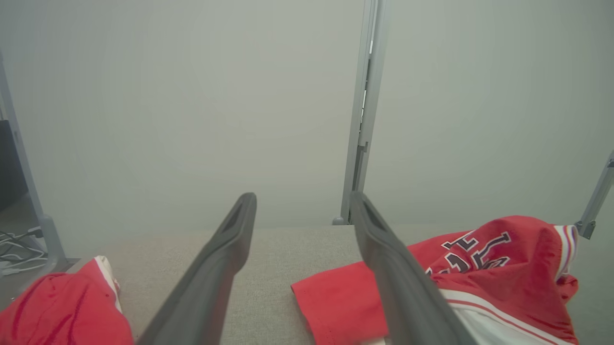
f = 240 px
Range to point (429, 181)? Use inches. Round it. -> The camera's distance to point (429, 181) comes out to 31 inches.
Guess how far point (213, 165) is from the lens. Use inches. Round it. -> The photo places point (213, 165) at a depth of 27 inches.
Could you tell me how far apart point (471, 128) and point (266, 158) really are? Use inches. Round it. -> The vector from point (471, 128) to point (266, 158) has a length of 26 inches.
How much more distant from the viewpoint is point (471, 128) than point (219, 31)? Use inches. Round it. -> The camera's distance to point (471, 128) is greater than its distance to point (219, 31) by 6 inches.
